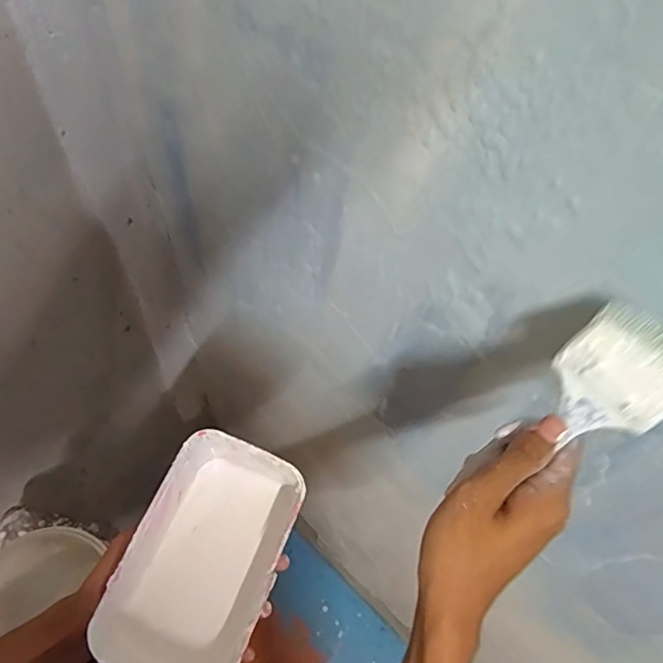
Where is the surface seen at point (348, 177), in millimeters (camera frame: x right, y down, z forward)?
(13, -126, 443)

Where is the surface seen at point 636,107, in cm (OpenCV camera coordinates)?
(14.3, -10.5, 26.4)

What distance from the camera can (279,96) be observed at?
1.437ft

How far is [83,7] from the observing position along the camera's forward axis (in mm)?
518

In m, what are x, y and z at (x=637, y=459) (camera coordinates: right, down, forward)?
(0.228, 0.097, 0.404)

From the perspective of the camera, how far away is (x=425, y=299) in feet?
1.534

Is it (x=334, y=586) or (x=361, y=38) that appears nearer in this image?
(x=361, y=38)

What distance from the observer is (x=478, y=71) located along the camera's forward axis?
0.309 metres

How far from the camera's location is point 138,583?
430mm

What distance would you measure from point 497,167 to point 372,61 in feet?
0.350

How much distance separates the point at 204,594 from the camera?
1.418ft

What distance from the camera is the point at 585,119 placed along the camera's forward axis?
28.3cm

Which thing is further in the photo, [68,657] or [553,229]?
[68,657]

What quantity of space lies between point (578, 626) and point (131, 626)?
1.710 ft

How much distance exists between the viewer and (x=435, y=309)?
0.464 meters

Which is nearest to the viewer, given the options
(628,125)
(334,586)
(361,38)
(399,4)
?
(628,125)

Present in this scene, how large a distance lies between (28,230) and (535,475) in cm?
59.9

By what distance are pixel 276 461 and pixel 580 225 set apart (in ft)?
0.909

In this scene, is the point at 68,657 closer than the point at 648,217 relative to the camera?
No

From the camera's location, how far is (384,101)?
367mm

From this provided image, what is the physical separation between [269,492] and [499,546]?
0.240m

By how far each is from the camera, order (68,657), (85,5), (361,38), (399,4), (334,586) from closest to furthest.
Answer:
(399,4) < (361,38) < (68,657) < (85,5) < (334,586)

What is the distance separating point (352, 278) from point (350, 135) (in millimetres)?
151
